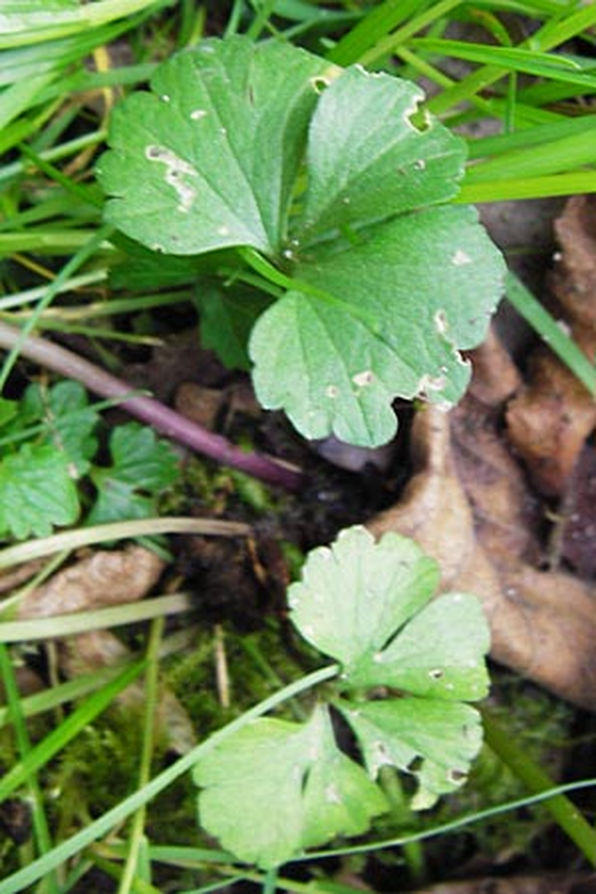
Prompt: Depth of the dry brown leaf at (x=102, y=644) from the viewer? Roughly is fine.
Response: 0.19 m

